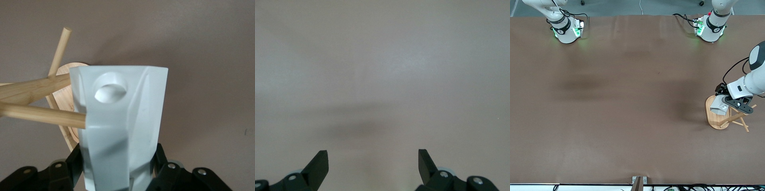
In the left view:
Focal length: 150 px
How much greater is the camera distance to the point at x=141, y=38 than to the cup located at x=121, y=127? (Unit: mm) Reply in plain English. Answer: Behind the cup located at x=121, y=127, at a greater camera distance, sits the point at x=141, y=38, by 265 millimeters.
Estimate depth: the point at x=16, y=97. (Unit: mm) Reply in plain English. Answer: The image puts the point at x=16, y=97 at a depth of 135 millimeters.
I want to know how far the point at x=180, y=176 is from the camera. (Unit: mm) Reply in plain English. Answer: The point at x=180, y=176 has a depth from the camera of 104 millimeters.
How far is the cup located at x=121, y=127 to the point at x=16, y=97? (Unit: mm) Reply in plain English. Answer: The Euclidean distance from the cup located at x=121, y=127 to the point at x=16, y=97 measures 106 millimeters.
Between the point at x=245, y=37 and the point at x=241, y=176, how far is it? (Unit: mm) Reply in plain English. Answer: The 3D distance between the point at x=241, y=176 and the point at x=245, y=37 comes to 408 millimeters.
how far away is the point at x=180, y=176 from the point at x=141, y=38
(Unit: mm) Reply in plain English. Answer: The actual distance between the point at x=141, y=38 and the point at x=180, y=176 is close to 317 millimeters.
